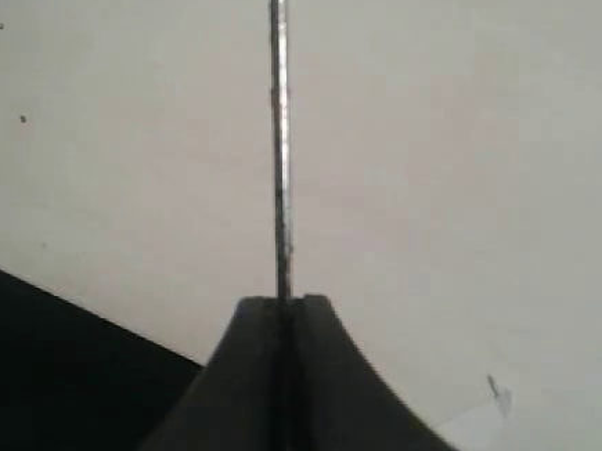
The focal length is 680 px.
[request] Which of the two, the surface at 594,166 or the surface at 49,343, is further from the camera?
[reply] surface at 49,343
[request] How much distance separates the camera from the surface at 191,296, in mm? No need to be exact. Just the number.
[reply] 248
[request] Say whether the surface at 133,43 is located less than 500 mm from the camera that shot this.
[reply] Yep.
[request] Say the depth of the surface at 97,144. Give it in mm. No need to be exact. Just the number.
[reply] 242
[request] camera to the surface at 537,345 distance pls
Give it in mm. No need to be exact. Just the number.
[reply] 231
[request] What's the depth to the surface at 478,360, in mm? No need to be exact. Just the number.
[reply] 235
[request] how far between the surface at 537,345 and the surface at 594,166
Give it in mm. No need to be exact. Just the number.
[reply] 60
